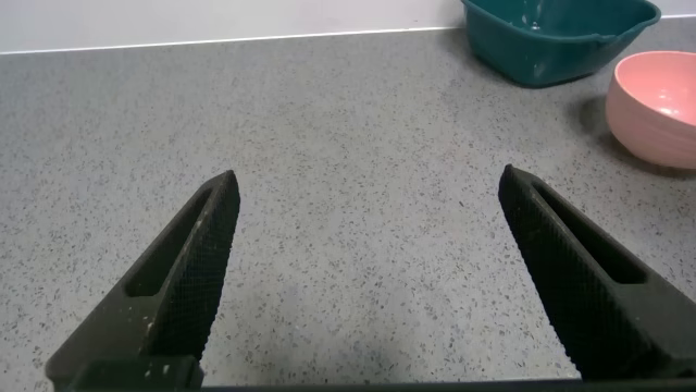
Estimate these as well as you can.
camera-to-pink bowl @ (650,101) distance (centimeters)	39.3
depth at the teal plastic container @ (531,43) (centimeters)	40.9
